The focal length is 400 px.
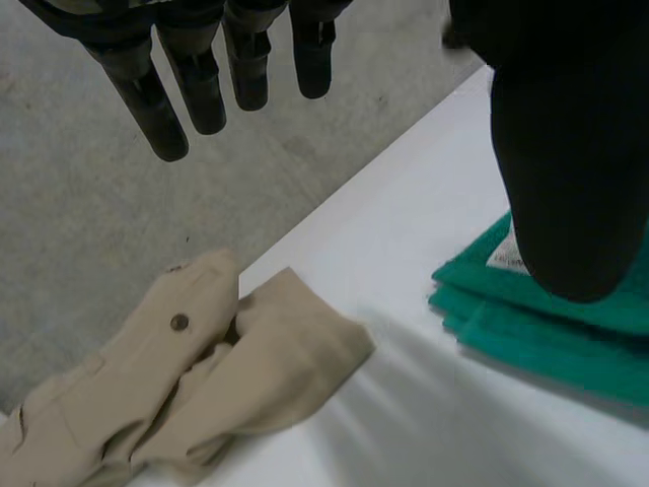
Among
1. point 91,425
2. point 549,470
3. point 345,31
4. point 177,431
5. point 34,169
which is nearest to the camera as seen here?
point 549,470

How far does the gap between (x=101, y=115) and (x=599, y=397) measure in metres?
0.648

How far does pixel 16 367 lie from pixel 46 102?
1.254 feet

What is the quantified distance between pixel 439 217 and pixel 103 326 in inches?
20.77

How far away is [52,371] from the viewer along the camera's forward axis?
593 millimetres

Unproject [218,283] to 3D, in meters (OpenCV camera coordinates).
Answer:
(-0.104, 0.036, 0.388)

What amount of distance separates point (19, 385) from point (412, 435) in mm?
624

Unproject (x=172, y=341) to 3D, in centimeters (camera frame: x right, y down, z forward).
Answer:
(-13.1, 8.1, 34.1)

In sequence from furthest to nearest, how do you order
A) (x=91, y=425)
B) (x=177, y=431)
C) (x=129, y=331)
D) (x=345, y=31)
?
(x=345, y=31), (x=129, y=331), (x=91, y=425), (x=177, y=431)

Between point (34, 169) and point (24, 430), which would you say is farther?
point (34, 169)

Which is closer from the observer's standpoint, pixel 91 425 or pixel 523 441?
pixel 523 441

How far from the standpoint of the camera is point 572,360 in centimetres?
18.3

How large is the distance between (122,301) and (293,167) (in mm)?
349

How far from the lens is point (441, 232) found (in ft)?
1.180

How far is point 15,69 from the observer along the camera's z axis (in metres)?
0.527

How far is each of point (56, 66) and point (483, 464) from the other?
2.197 feet

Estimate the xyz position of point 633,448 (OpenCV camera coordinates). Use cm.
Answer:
(12.0, 7.9, 15.5)

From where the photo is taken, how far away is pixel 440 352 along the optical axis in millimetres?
249

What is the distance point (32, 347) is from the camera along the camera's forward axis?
579 mm

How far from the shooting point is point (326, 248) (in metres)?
0.509

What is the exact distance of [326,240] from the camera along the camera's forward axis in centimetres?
53.4

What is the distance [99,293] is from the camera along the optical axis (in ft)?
1.977

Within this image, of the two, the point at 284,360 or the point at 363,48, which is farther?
the point at 363,48
